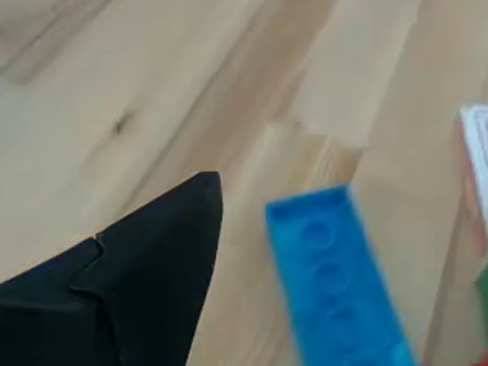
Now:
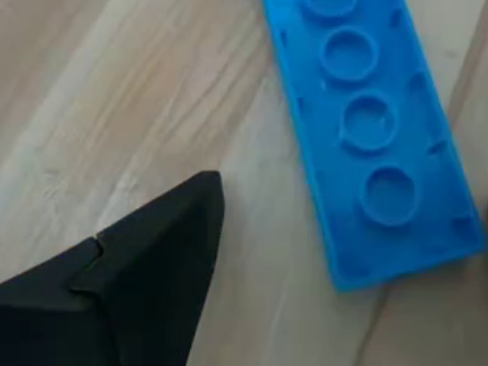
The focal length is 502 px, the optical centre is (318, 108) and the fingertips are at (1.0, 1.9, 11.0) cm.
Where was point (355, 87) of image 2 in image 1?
[351, 354]
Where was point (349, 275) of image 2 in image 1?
out of view
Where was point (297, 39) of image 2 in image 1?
[308, 315]
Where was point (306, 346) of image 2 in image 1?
out of view
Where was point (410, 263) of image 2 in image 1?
out of view
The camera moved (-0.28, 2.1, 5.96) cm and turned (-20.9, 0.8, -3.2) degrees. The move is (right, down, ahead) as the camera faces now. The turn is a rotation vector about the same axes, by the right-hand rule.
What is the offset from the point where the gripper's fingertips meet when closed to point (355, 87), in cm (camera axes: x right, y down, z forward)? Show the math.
Match in image 1: (351, 354)
Lens distortion: small
Corrected for the turn = (351, 354) rotated by (20.9, -0.8, 3.2) degrees = (333, 155)
Disparity in y = 155 - 87 = 68 px
Pixels from centre = 155 - 108 = 47 px
Depth = (focal length * move down - pixels from centre * move ahead) / disparity = (502 * 2.1 - 47 * 5.96) / 68 = (1054.2 - 280.12) / 68 = 774.08 / 68 = 11.4 cm
Right of the camera = (x - centre x) * depth / focal length = (355 - 318) * 11.4 / 502 = 0.8 cm
Down from the camera = (y - centre y) * depth / focal length = (87 - 108) * 11.4 / 502 = -0.5 cm
From the fingertips = (right, down, depth) - fingertips = (0.8, -0.5, 11.4) - (1.0, 1.9, 11.0) = (-0.2, -2.4, 0.4) cm
Would the fingertips close on that exact spot? no
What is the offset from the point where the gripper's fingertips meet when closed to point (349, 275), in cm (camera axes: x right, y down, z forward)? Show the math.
Match in image 1: out of view, so can't triangulate
Depth by eye ~ 9.9 cm
Right of the camera = (x - centre x) * depth / focal length = (349 - 318) * 9.9 / 502 = 0.6 cm
Down from the camera = (y - centre y) * depth / focal length = (275 - 108) * 9.9 / 502 = 3.3 cm
From the fingertips = (right, down, depth) - fingertips = (0.6, 3.3, 9.9) - (1.0, 1.9, 11.0) = (-0.4, 1.4, -1.1) cm
Would the fingertips close on that exact spot? yes
